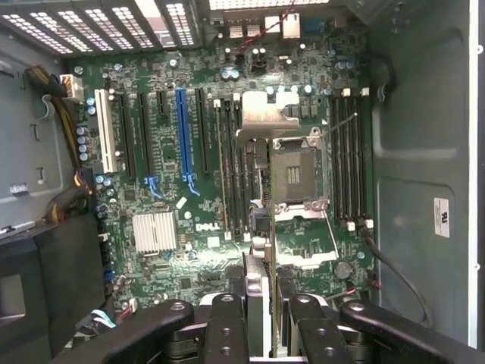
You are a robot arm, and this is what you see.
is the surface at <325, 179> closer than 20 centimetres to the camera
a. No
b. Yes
a
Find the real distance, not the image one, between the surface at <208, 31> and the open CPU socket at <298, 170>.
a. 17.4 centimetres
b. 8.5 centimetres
a
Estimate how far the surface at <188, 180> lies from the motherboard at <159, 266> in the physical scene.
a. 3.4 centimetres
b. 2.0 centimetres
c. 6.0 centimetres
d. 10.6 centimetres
d
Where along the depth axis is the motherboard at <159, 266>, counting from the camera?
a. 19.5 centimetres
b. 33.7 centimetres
b
